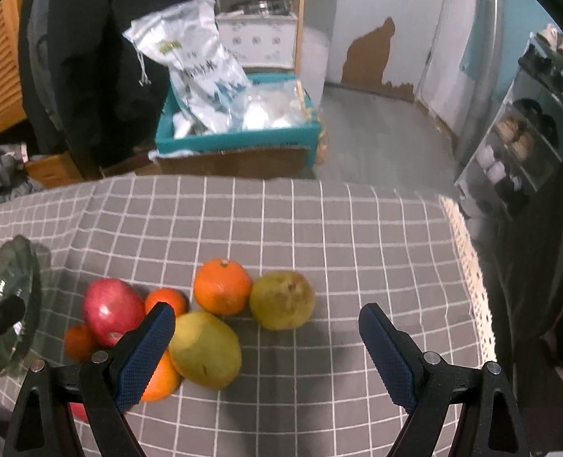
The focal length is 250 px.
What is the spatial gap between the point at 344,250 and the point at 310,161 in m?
0.312

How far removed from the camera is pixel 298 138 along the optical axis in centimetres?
49.8

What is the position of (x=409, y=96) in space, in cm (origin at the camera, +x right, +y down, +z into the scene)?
(94.2, -96.7, 145.1)

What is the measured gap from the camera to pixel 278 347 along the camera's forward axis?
248 mm

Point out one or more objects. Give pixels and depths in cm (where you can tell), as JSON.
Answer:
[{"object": "mango", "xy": [204, 356], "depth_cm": 18.1}, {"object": "bowl", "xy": [13, 272]}, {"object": "pear", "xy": [283, 300], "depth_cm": 20.6}]

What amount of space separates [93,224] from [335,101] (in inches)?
54.72

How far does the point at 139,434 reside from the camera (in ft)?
0.512

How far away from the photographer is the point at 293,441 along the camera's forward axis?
0.179 m

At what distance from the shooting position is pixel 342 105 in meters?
1.276

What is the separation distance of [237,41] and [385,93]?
4.356ft

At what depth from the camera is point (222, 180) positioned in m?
0.333

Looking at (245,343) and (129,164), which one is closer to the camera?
(245,343)

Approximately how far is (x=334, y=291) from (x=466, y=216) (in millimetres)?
950

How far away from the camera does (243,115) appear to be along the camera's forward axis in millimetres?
495

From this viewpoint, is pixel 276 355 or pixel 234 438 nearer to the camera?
pixel 234 438

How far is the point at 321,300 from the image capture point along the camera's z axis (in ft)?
0.925

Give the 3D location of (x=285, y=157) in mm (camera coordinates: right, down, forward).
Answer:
(10, -157, 535)

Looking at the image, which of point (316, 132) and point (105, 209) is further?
point (316, 132)
